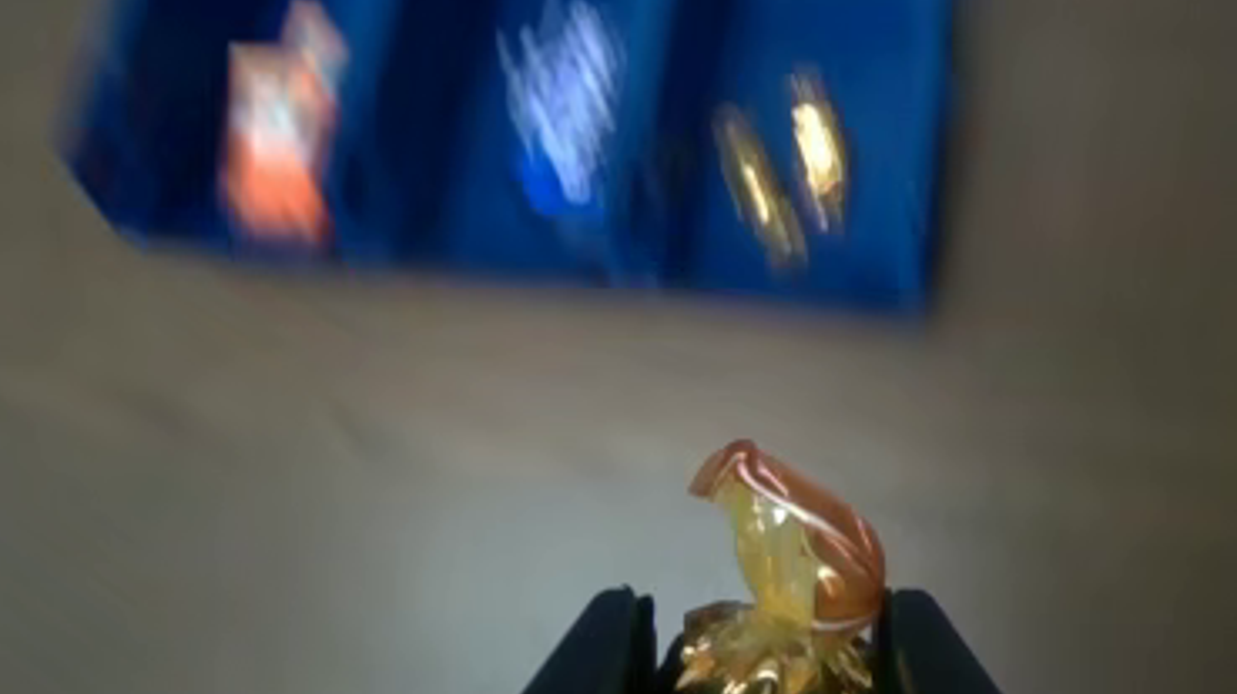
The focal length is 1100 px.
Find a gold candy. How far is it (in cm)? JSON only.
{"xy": [759, 196], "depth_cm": 42.3}
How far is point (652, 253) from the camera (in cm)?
37.9
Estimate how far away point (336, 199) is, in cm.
36.5
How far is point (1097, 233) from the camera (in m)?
0.41
